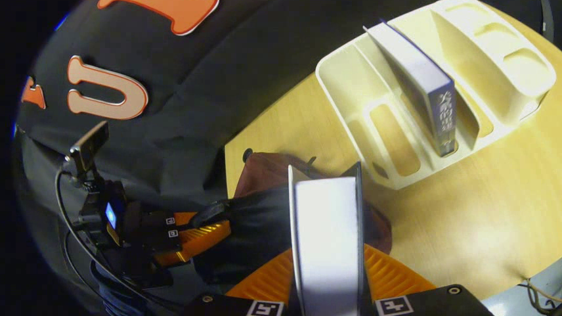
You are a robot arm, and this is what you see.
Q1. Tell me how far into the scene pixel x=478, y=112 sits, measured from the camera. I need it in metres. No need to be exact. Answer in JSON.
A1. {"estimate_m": 0.26}

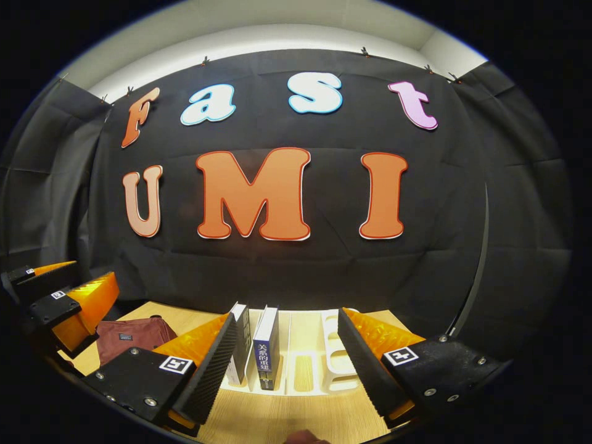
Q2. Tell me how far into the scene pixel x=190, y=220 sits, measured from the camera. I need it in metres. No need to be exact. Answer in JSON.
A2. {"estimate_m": 0.58}

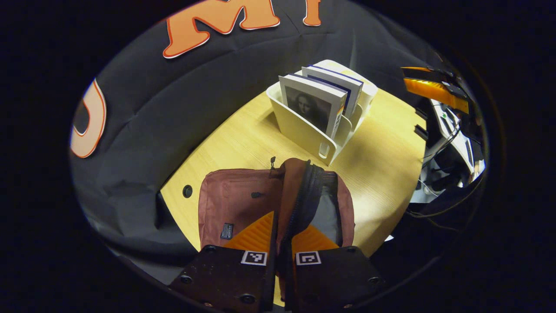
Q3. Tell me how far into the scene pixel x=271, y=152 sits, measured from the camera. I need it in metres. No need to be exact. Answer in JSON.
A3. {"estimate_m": 0.44}

